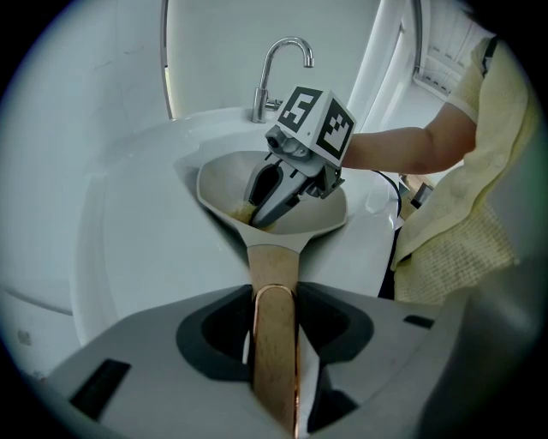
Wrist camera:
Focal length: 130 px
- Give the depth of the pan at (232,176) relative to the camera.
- I'd say 306 millimeters.
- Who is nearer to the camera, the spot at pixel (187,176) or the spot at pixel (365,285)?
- The spot at pixel (365,285) sits closer.
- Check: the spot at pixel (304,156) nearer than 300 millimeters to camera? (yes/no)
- Yes
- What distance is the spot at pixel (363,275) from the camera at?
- Depth: 116 millimeters.
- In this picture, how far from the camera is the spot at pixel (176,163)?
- Roughly 213 millimeters.
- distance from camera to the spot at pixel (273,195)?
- It's roughly 165 millimeters from the lens.
